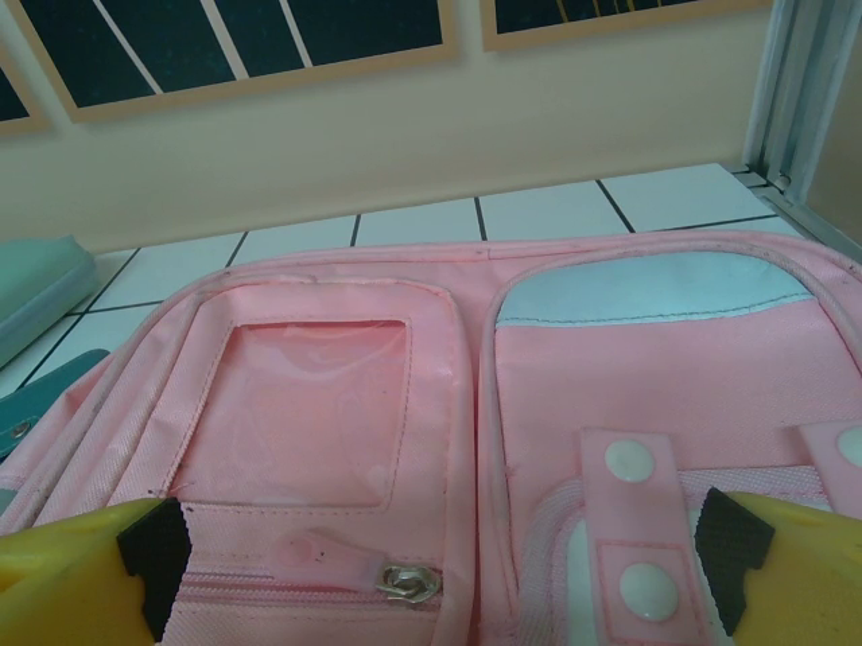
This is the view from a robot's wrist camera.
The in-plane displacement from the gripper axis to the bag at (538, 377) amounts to 0.034 meters right and 0.023 meters down.
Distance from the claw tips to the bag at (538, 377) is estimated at 0.096 meters.
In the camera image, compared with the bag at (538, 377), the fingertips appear lower.
